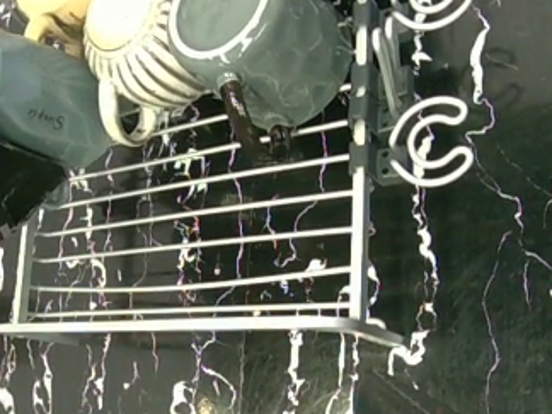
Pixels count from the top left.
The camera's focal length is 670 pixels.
Question: If the camera pans right, does the rack at (176, 237) leave the frame later or earlier than whatever is at the centre right now? Answer in JSON.
Answer: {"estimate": "earlier"}

Question: If the rack at (176, 237) were slid straight up to the top edge of the photo, would it still be in the right half? Answer in JSON.
Answer: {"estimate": "no"}

